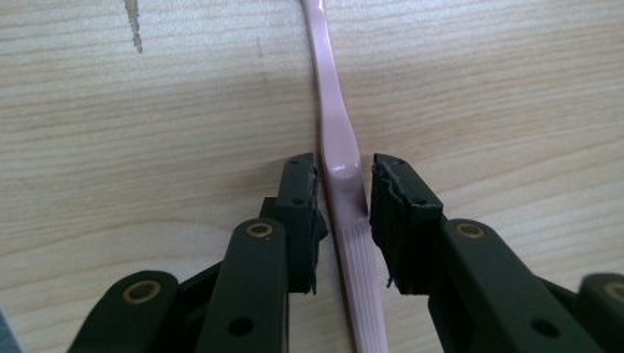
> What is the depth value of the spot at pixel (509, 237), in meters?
I'd say 0.126 meters.
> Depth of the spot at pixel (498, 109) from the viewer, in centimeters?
It's roughly 11.2 centimeters from the lens.
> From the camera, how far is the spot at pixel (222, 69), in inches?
Around 3.9 inches.
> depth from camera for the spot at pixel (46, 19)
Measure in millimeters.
It's about 89 millimeters away.
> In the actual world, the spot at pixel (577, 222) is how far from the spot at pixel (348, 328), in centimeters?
That's roughly 10.3 centimeters.
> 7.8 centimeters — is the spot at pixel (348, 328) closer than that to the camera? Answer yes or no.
no
